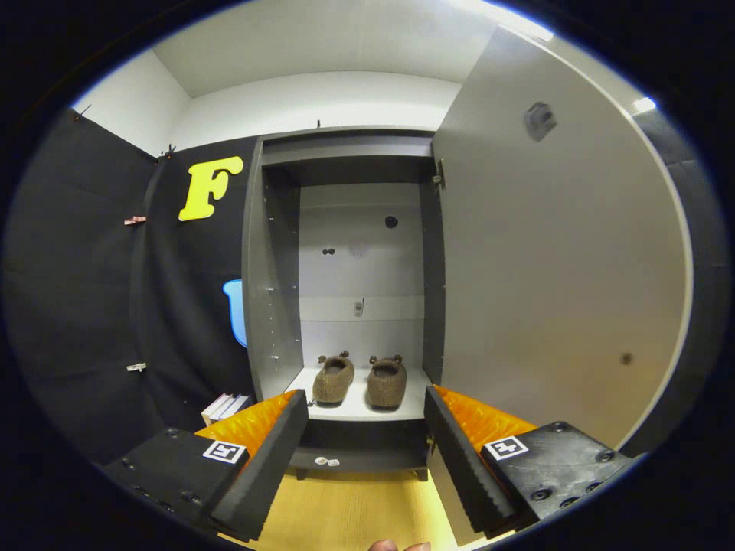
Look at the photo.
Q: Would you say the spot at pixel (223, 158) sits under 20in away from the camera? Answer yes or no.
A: No.
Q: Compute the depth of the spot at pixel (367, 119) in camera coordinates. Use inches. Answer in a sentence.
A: Measured from the camera, the spot at pixel (367, 119) is 38.6in away.
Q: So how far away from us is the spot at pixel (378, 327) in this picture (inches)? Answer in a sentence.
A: Looking through the camera, the spot at pixel (378, 327) is about 27.0in away.
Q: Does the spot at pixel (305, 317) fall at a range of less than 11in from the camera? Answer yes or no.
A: No.
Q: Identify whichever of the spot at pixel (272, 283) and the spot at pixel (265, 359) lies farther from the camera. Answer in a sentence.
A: Given the spot at pixel (272, 283) and the spot at pixel (265, 359), the farther one from the lens is the spot at pixel (272, 283).
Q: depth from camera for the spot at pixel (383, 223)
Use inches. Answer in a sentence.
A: The camera's distance to the spot at pixel (383, 223) comes out to 27.5in.
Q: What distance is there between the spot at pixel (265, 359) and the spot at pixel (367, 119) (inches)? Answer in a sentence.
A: Measured point to point, the spot at pixel (265, 359) and the spot at pixel (367, 119) are 46.9in apart.
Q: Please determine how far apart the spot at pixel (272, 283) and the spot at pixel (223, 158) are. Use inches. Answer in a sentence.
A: The straight-line distance between the spot at pixel (272, 283) and the spot at pixel (223, 158) is 33.7in.
